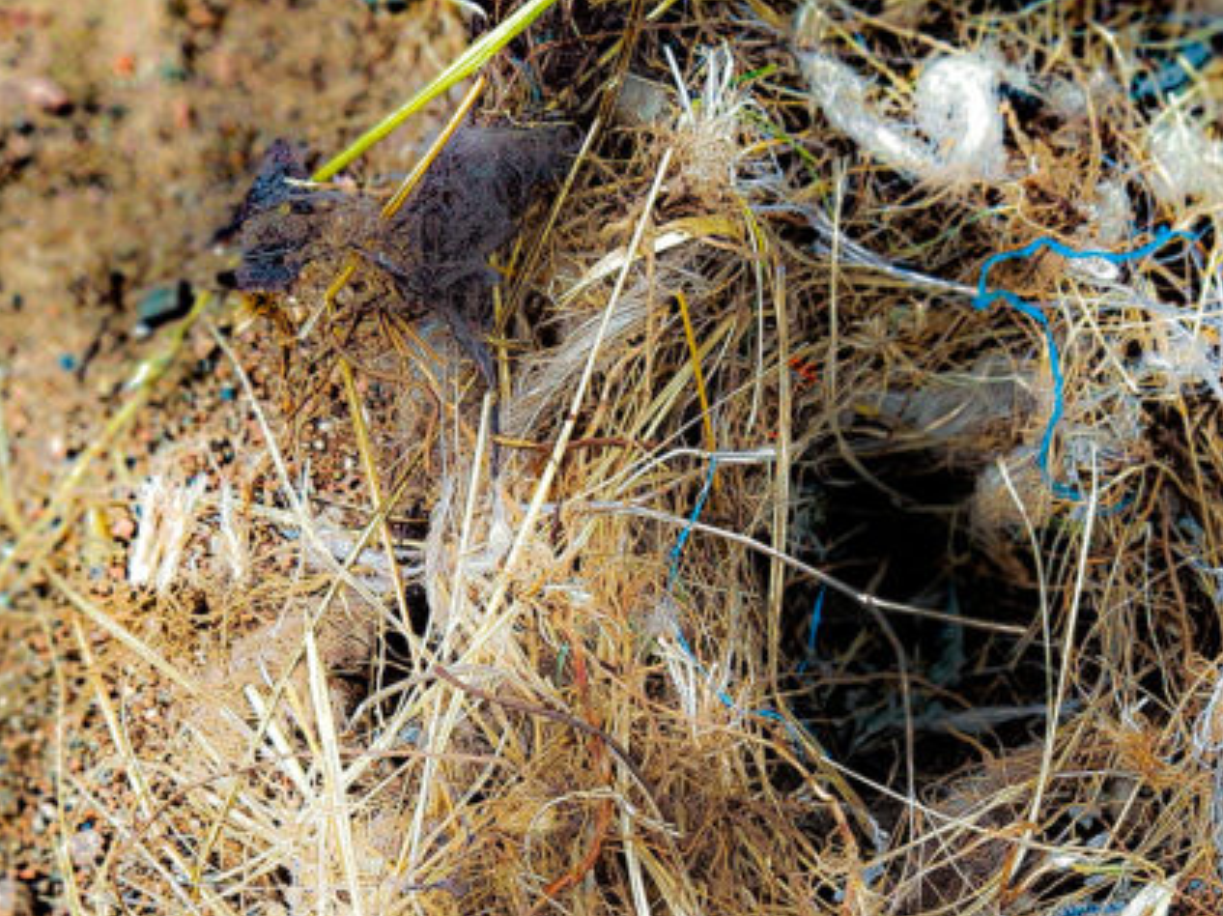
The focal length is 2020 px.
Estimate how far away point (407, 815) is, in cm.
15.8
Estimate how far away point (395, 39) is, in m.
0.180
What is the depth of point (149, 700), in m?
0.169
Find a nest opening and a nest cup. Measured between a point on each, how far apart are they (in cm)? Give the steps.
Nest opening: pixel (908, 624), depth ~ 18.7 cm
Nest cup: pixel (792, 685), depth ~ 17.6 cm
Offset across the image ~ 1.2 cm
Depth offset = 18.7 - 17.6 = 1.1 cm
Straight-line distance = sqrt(offset across the image**2 + depth offset**2) = sqrt(1.2**2 + 1.1**2) = 1.6 cm
